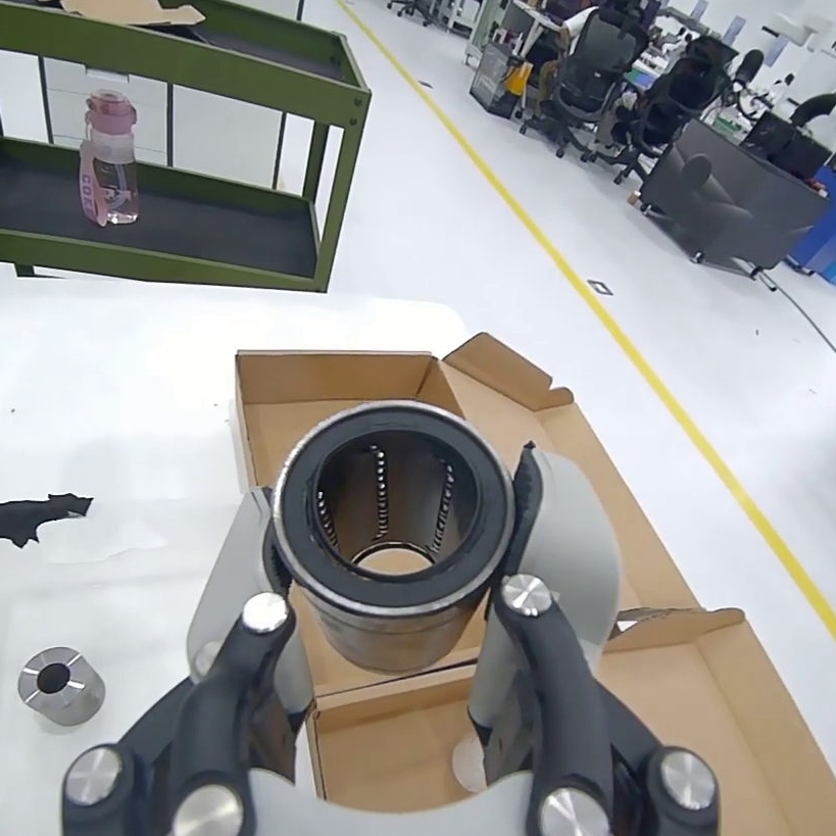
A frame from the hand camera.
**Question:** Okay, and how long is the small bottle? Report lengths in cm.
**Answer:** 22.2 centimeters

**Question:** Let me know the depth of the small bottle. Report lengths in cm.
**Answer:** 88.5 centimeters

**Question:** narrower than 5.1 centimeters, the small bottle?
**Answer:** No

